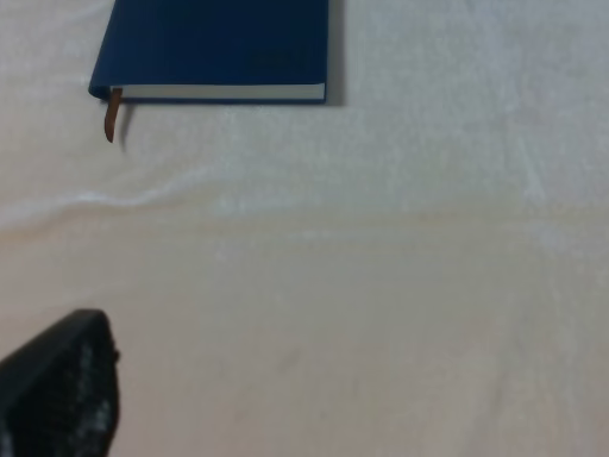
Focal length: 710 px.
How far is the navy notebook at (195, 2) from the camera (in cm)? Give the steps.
Actual size ≈ 15.4 cm
Opposite edges: (115, 2), (327, 2)
Apparent size = 327 - 115 = 212 px
Depth = focal length × actual size / apparent size = 710 × 15.4 / 212 = 51.6 cm
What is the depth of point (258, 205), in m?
0.441
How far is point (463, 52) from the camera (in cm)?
53.0
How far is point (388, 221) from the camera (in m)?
0.435
